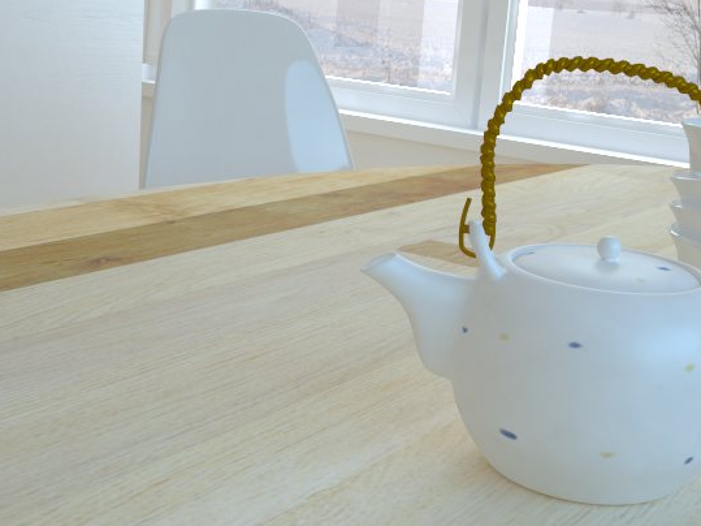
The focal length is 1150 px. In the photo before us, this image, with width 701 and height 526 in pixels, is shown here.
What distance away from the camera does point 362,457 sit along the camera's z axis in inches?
23.4

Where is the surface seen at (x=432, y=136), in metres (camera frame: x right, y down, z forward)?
(0.25, -0.38, 3.48)

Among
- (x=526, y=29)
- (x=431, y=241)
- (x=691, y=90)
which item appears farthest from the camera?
(x=526, y=29)

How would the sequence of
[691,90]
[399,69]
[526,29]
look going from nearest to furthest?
[691,90] → [526,29] → [399,69]

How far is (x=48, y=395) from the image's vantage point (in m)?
0.65

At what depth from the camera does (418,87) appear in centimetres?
364

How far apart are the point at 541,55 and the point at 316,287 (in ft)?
8.59

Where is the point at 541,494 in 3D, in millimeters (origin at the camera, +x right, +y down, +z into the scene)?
(94, 114, 564)

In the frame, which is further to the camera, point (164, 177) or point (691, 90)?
point (164, 177)

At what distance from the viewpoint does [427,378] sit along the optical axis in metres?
0.72

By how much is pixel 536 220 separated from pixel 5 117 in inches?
62.1

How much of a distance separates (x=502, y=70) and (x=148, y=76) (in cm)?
145

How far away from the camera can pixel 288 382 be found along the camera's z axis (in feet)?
2.28

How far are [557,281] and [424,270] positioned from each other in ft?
0.23

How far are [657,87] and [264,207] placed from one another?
225cm

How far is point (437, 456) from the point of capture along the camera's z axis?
602 millimetres

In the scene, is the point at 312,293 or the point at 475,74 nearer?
the point at 312,293

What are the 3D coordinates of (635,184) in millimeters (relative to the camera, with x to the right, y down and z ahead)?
(383, -106, 1533)

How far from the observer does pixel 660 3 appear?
10.3 feet

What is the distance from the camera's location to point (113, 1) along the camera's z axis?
8.74ft

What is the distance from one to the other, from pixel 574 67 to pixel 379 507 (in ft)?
0.75

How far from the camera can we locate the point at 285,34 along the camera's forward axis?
1924mm

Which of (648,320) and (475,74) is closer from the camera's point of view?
(648,320)
